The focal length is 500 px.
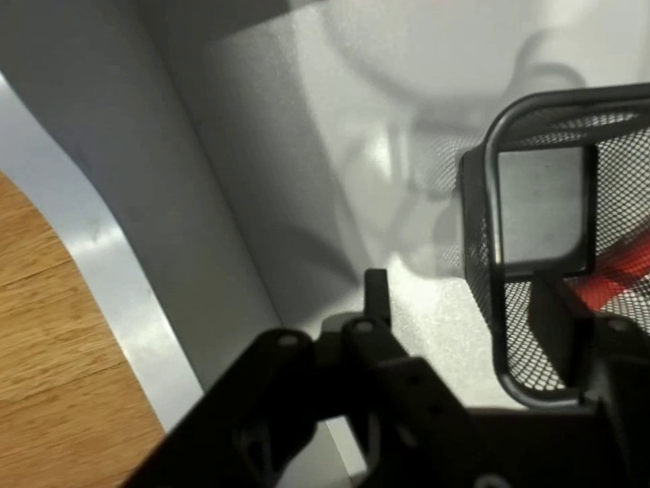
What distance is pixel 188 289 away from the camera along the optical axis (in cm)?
17.2

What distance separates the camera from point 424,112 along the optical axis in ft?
0.80

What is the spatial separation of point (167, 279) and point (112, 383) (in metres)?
0.56

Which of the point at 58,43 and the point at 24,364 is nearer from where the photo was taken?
the point at 58,43

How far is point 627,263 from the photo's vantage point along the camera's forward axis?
24.1 centimetres

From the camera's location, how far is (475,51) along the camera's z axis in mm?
237

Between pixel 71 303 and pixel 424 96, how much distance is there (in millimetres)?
541

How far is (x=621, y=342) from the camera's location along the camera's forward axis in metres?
0.11

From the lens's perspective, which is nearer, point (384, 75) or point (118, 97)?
point (118, 97)

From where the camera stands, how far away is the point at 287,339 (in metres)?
0.12

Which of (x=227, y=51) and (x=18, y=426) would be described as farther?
(x=18, y=426)

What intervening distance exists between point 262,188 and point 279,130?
3.0 cm

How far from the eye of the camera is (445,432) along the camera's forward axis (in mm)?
79

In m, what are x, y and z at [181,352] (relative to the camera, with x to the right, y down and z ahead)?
(-0.042, 0.032, 0.151)

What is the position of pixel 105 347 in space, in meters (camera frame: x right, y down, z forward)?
(-0.267, 0.127, 0.637)

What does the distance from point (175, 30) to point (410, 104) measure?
0.12 meters

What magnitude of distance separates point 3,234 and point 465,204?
1.884 feet

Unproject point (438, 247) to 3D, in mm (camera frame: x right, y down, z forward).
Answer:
(60, 2, 256)

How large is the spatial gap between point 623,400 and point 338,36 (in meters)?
0.20

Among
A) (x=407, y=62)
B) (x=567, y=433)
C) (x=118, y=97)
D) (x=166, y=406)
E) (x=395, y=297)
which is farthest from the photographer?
(x=395, y=297)

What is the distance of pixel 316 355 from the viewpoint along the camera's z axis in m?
0.12

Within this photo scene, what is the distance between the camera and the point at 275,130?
0.812 feet

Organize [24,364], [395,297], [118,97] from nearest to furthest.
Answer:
[118,97], [395,297], [24,364]
